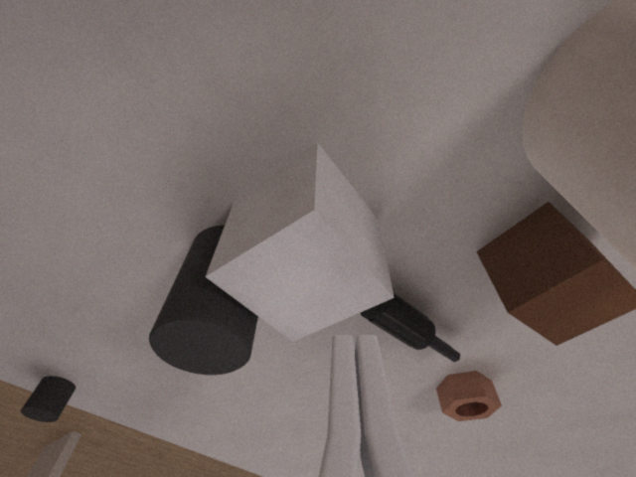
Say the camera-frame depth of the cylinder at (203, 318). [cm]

13.3 cm, roughly.

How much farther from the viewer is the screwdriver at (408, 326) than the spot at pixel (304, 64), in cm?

6.8 cm farther.

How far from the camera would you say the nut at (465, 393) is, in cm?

That's 25.6 cm.

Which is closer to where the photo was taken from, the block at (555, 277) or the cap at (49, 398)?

The block is in front.

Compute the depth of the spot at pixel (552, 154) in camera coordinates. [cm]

12.5 cm from the camera.

